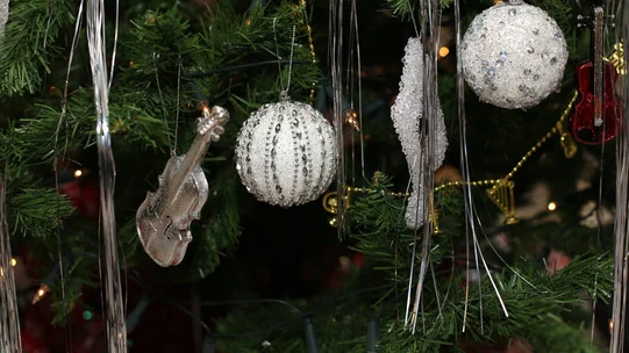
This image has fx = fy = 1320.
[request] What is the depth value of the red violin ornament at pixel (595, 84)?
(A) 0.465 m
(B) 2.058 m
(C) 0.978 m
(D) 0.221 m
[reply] C
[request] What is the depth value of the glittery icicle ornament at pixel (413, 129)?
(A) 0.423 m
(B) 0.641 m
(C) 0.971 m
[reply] C
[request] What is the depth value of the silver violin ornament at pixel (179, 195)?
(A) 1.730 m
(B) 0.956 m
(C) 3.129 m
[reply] B
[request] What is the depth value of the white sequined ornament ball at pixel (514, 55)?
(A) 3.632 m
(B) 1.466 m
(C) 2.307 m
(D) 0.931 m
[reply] D
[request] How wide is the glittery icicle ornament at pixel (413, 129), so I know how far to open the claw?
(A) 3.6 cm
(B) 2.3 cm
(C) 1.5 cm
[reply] A
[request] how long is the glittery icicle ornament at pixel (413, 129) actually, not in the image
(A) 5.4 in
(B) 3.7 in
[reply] A
